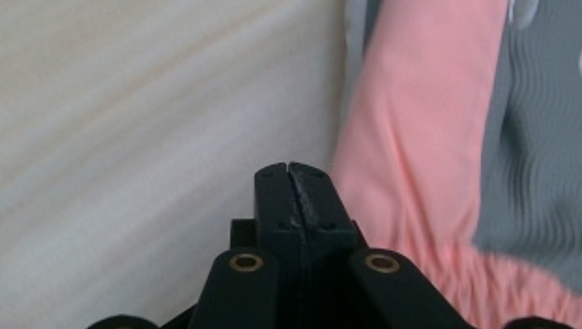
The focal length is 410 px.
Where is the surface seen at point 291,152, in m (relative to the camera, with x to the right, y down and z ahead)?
(0.000, -0.004, 0.151)

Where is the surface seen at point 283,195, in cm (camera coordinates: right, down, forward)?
(-0.2, 0.7, 9.2)

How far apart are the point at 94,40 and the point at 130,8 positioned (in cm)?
2.1

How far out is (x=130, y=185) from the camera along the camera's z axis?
142 millimetres

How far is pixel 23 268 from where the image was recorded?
130 millimetres

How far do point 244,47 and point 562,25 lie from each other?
13.4 centimetres

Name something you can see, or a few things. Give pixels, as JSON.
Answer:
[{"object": "glove", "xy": [455, 135]}]

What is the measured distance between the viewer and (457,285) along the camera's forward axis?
0.421 ft

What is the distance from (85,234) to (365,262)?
106mm

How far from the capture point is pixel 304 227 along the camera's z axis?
0.083 metres

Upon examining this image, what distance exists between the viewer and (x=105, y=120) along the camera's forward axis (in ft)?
0.493

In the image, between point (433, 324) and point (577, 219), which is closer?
point (433, 324)

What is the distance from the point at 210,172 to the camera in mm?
145

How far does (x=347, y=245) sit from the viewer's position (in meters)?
0.081

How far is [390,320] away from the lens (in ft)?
0.196

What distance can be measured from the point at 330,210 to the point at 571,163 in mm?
120

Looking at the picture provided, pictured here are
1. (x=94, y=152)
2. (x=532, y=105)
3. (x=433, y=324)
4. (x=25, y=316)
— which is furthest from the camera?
(x=532, y=105)

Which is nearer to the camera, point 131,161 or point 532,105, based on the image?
point 131,161
